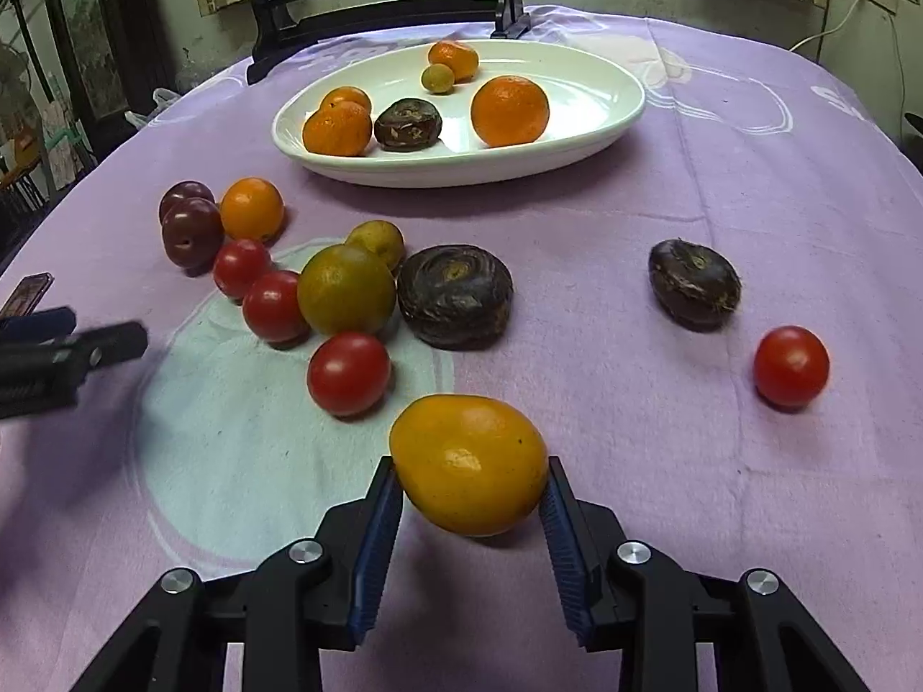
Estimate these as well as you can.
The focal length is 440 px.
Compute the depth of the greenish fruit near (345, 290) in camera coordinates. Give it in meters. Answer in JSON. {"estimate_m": 0.150}
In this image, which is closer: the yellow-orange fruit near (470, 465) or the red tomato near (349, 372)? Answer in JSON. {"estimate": "yellow-orange fruit"}
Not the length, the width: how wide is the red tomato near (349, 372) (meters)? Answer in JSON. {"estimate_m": 0.031}
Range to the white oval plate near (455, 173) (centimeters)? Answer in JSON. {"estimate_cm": 19.6}
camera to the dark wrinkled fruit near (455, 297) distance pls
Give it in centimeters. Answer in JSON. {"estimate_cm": 15.5}
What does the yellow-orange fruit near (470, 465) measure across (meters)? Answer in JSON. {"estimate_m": 0.038}
